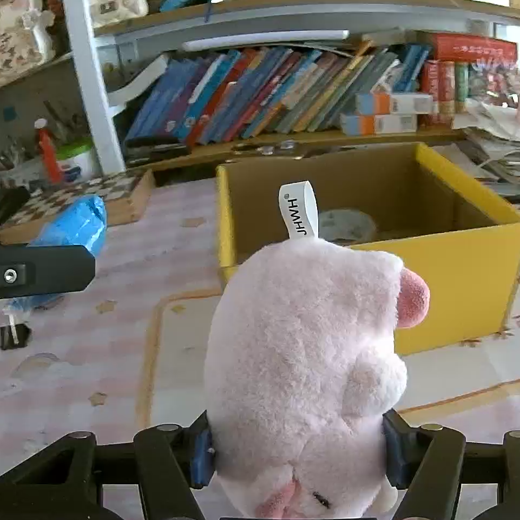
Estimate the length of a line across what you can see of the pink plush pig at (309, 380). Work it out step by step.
True size: about 5.7 cm
Endpoints: (204, 362), (401, 397)
Apparent size = sqrt((401 - 204)^2 + (397 - 362)^2) = 200 px
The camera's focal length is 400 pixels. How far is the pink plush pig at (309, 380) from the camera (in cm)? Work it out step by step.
Distance = focal length * true size / apparent size = 400 * 5.7 / 200 = 11.4 cm
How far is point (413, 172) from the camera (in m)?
0.454
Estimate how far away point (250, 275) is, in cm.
11.6
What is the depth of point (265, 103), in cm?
72.1
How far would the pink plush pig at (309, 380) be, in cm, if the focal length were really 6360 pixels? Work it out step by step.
Distance = focal length * true size / apparent size = 6360 * 5.7 / 200 = 181.3 cm
